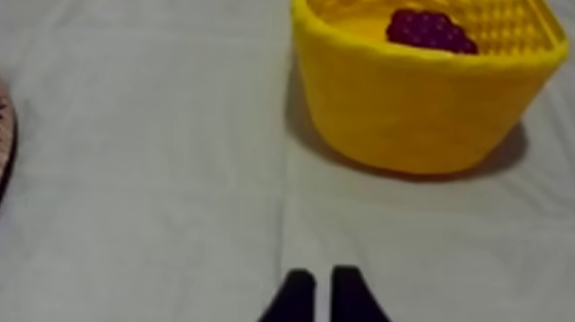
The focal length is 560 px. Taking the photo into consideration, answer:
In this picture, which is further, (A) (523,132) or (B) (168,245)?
(A) (523,132)

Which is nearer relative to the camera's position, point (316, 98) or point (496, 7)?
point (316, 98)

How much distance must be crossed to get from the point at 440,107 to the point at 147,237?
0.189m

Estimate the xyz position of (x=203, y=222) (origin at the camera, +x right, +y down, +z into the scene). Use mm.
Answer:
(-51, 37, 335)

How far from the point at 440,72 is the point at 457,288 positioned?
125 mm

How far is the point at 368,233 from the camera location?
0.337 metres

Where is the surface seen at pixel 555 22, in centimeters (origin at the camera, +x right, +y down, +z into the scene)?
(18.1, -9.6, 34.2)

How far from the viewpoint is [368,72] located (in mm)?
305

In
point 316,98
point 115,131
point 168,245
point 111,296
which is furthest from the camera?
point 115,131

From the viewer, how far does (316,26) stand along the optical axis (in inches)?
11.98

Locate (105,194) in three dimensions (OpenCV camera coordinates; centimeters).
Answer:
(-11.7, 2.1, 34.5)

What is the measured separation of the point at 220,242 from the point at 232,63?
0.578ft

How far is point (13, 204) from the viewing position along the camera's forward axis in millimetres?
333

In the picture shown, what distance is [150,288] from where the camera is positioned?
299mm

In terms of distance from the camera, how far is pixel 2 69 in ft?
1.413

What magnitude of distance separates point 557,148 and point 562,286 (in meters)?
0.134

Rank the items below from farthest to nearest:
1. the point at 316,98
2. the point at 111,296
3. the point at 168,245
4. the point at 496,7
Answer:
1. the point at 496,7
2. the point at 316,98
3. the point at 168,245
4. the point at 111,296

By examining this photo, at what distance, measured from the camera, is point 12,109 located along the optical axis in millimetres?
380

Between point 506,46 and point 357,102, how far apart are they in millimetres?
163

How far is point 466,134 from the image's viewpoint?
1.098 ft

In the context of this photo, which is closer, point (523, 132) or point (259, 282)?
point (259, 282)

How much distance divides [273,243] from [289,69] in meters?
0.171

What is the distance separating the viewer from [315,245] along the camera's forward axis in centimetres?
32.8
